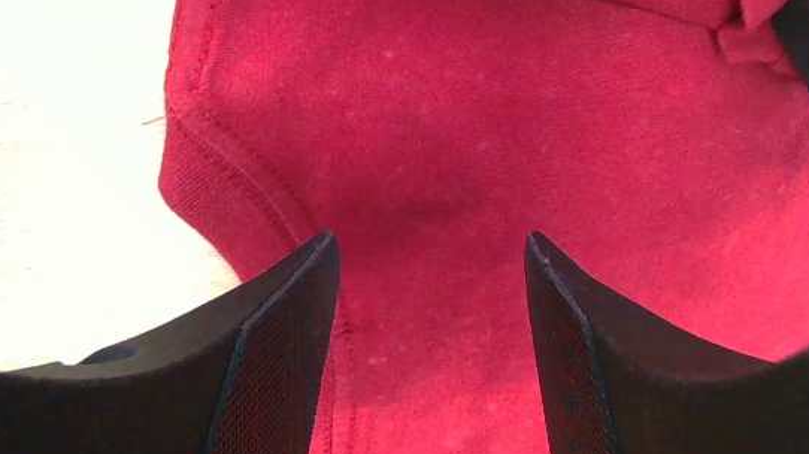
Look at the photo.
[INFO] approach-axis distance from the jaw tips to the red cloth at pixel (464, 75): 41 mm
[INFO] the red cloth at pixel (464, 75) lateral offset from jaws: Right by 10 mm
